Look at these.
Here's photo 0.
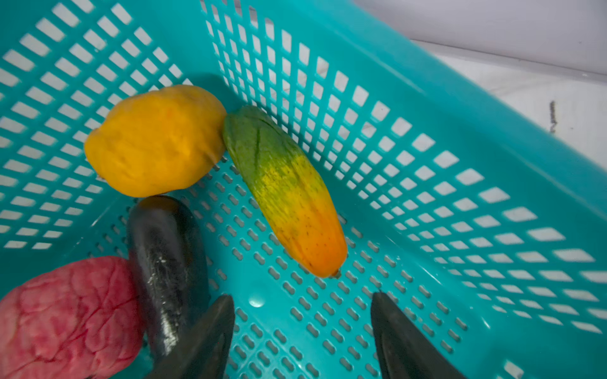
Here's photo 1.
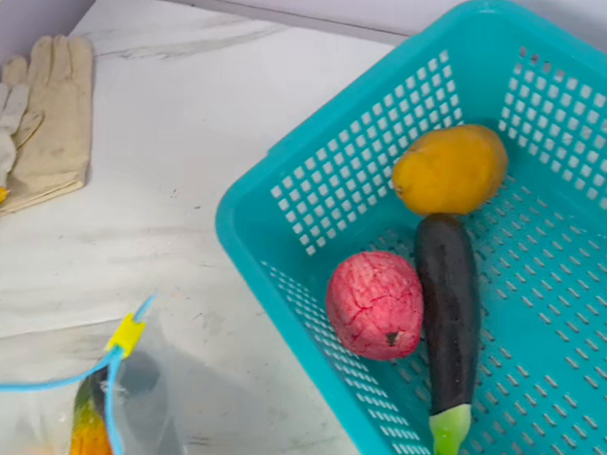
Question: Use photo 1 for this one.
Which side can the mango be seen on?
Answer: right

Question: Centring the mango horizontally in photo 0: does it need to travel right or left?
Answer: right

